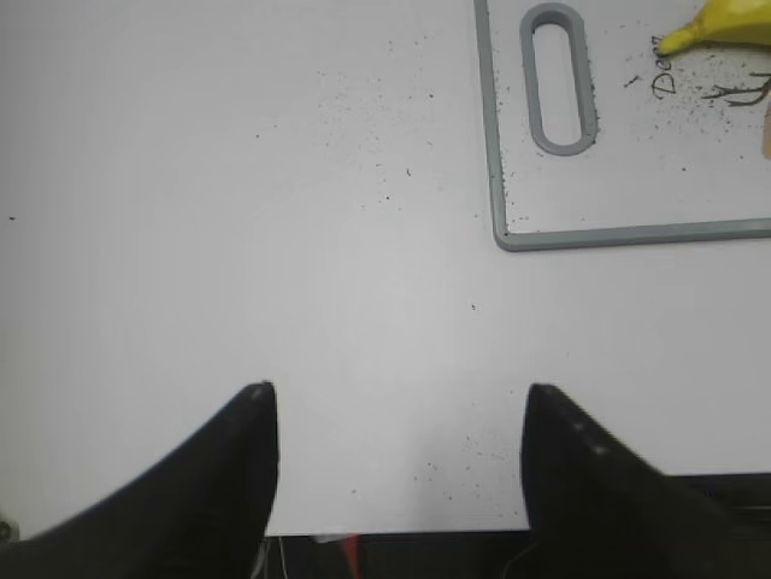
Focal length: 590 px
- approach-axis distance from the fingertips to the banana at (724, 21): 28.9 centimetres
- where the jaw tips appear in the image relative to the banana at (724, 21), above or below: below
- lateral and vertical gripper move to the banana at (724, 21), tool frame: right: 19.8 centimetres, up: 8.8 centimetres
